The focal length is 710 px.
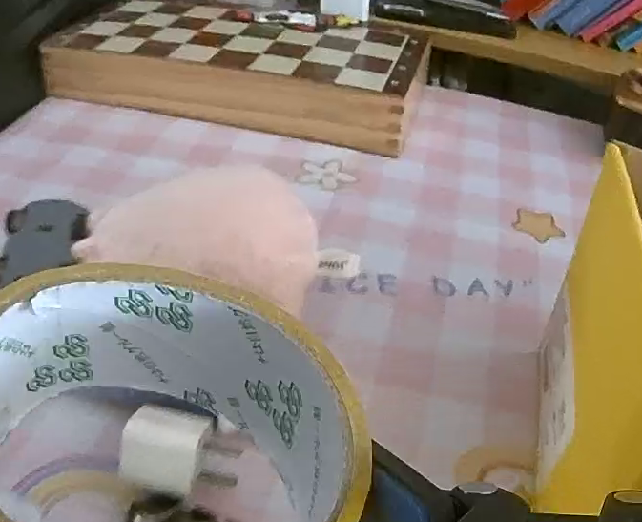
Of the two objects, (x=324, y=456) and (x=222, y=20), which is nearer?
(x=324, y=456)

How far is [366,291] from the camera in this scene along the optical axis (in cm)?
37.7

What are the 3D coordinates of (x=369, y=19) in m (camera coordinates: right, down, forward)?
(0.050, -0.211, 0.606)

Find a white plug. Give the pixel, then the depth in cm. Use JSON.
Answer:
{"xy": [162, 447], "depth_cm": 25.0}

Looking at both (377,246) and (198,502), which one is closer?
(198,502)

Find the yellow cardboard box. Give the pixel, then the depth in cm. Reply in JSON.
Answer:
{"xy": [624, 385], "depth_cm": 20.3}

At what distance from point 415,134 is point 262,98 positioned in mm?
118

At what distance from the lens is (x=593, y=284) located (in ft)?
0.875

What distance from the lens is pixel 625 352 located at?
0.212m

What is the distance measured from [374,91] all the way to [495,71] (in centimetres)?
19.5

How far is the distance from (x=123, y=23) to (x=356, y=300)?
13.20 inches

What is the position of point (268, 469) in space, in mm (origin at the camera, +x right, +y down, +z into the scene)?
(-19, 85, 281)

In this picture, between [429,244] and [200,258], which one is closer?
[200,258]

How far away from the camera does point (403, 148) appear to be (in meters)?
0.497

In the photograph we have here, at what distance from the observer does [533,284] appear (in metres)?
0.394

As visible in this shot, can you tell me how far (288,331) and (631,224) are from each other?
0.490 feet

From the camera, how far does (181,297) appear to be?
149mm

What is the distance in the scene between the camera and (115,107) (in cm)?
52.2

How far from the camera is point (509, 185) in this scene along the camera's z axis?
0.478 meters
